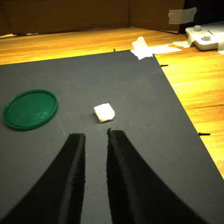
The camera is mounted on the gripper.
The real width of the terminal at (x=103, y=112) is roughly 2 cm.
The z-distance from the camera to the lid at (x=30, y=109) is 38 cm.
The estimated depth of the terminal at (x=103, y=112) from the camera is 35 cm.
